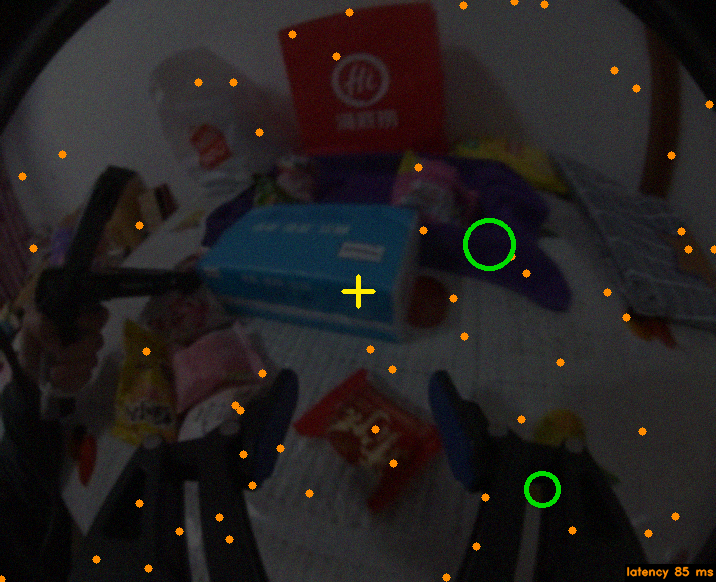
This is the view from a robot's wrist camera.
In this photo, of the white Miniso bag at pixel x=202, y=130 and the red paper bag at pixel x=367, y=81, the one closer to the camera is the red paper bag.
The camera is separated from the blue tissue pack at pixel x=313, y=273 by 15.3 centimeters.
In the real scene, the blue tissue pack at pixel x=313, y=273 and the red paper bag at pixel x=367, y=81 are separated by 31.9 centimeters, point to point.
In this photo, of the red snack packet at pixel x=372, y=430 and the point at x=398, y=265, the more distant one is the point at x=398, y=265.
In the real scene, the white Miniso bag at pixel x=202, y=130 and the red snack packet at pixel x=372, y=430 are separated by 51.1 centimeters, point to point.
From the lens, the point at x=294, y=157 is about 30.9 centimeters away.
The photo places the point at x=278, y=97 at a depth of 42.1 centimeters.
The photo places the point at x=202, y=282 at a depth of 22.7 centimeters.
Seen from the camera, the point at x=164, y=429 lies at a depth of 12.4 centimeters.
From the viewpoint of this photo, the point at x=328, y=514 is 10.8 centimeters away.
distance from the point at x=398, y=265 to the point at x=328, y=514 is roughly 13.8 centimeters
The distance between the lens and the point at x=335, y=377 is 16.8 centimeters.
